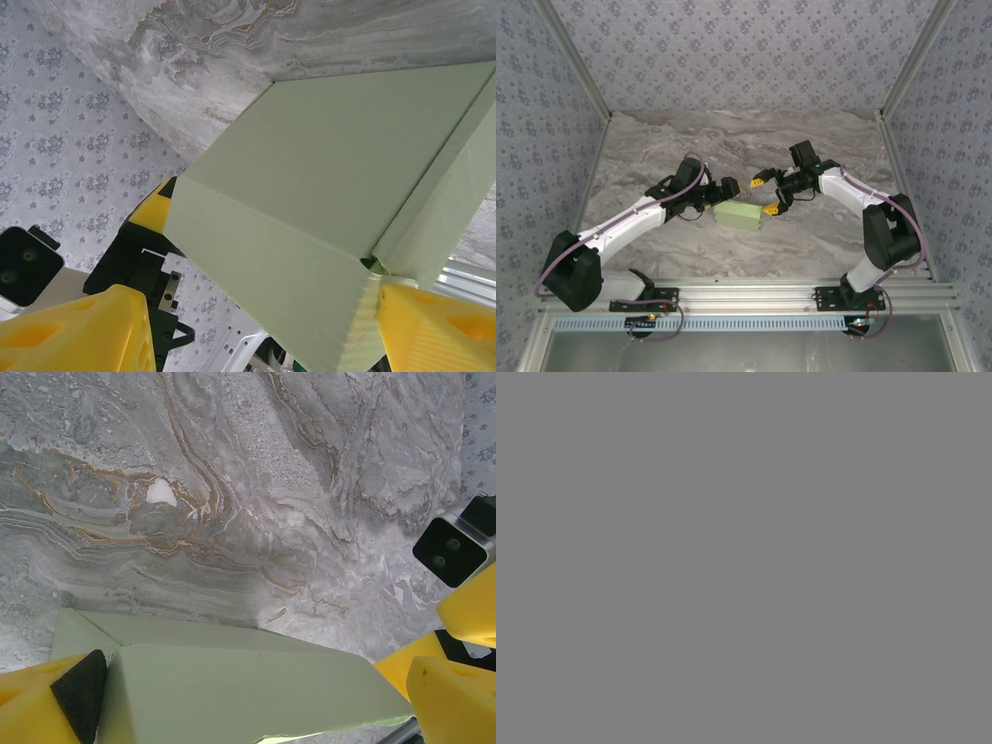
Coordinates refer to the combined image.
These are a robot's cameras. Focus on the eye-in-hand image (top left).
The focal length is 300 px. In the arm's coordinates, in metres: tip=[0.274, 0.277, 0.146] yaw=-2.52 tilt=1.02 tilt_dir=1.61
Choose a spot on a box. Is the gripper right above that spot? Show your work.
Box: at (325, 171)
Spot straight below the gripper: (457, 43)
Error right in the picture ~ -0.010 m
Error up in the picture ~ -0.024 m
Picture right, in the arm's axes = (cos(yaw), sin(yaw)) = (cos(-2.52), sin(-2.52)) = (-0.813, -0.582)
Picture up, in the arm's axes = (-sin(yaw), cos(yaw)) = (0.582, -0.813)
Move = error right * picture right + error up * picture up = -0.010 * (-0.813, -0.582) + (-0.024) * (0.582, -0.813) = (-0.006, 0.025) m
Goal = tip + move = (0.274, 0.277) + (-0.006, 0.025) = (0.268, 0.302) m
Distance to move = sqrt((-0.006)**2 + 0.025**2) = 0.026 m
Lined up (within 0.02 m)? 0.026 >= 0.02, so no
